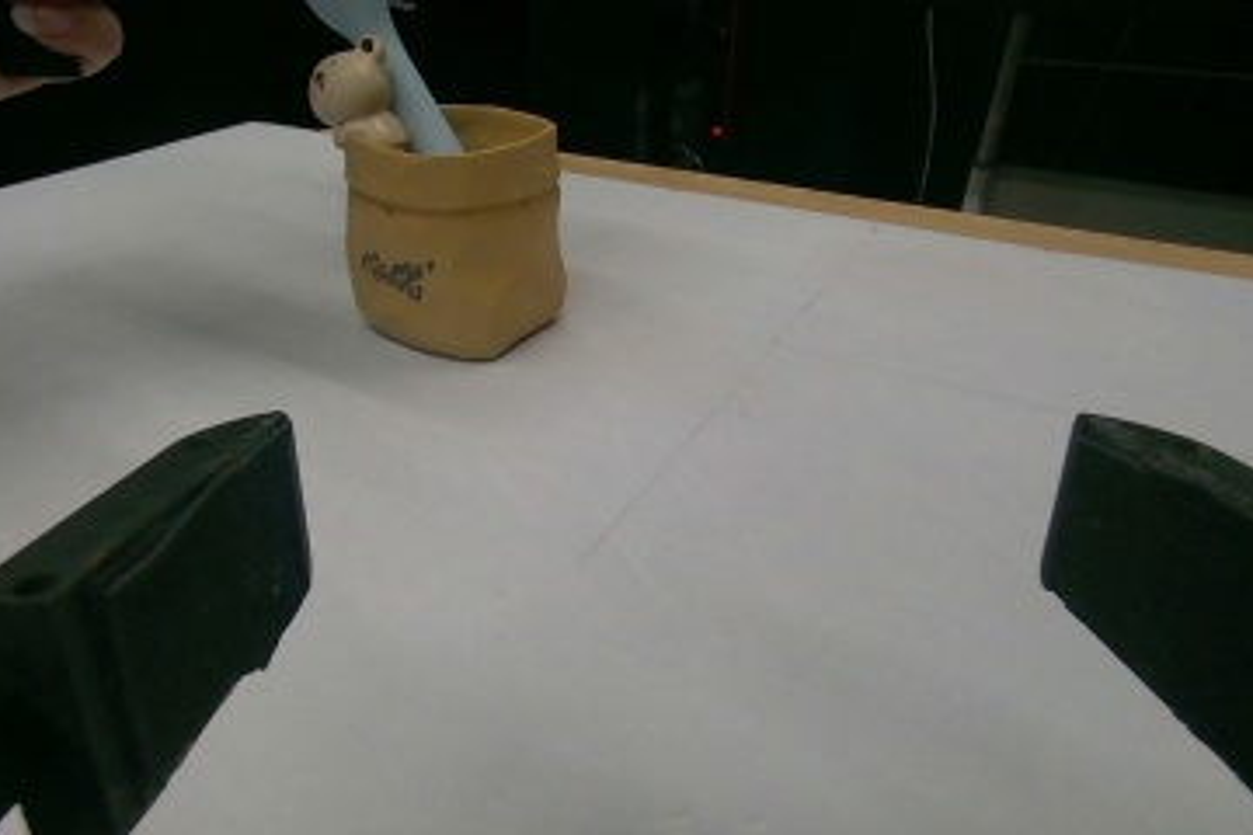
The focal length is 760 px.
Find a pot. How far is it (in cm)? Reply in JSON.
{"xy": [454, 234], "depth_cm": 25.5}
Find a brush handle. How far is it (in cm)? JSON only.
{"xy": [405, 85], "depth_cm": 26.3}
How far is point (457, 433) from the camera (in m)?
0.244
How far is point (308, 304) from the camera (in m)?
0.327
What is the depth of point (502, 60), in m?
1.382
